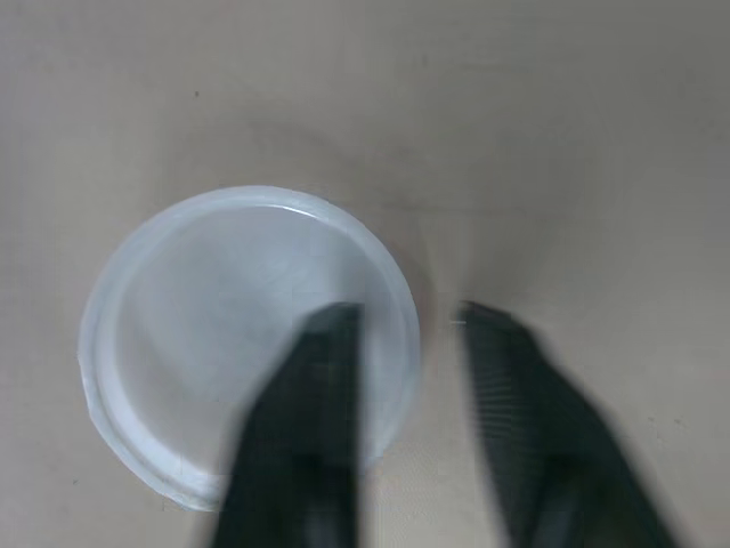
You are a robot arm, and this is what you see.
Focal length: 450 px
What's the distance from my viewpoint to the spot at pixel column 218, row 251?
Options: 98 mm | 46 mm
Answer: 98 mm
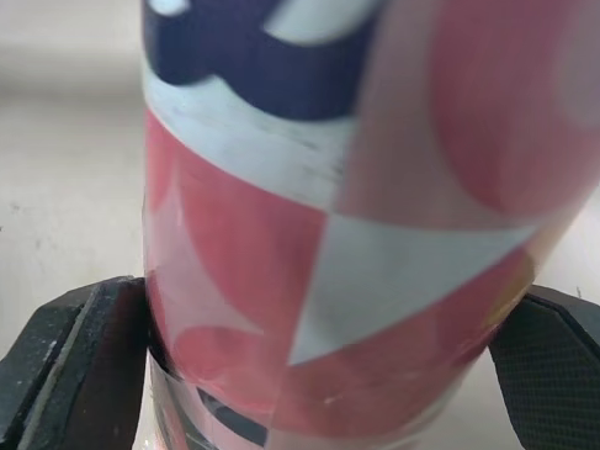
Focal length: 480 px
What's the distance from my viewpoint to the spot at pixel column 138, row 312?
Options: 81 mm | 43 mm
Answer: 81 mm
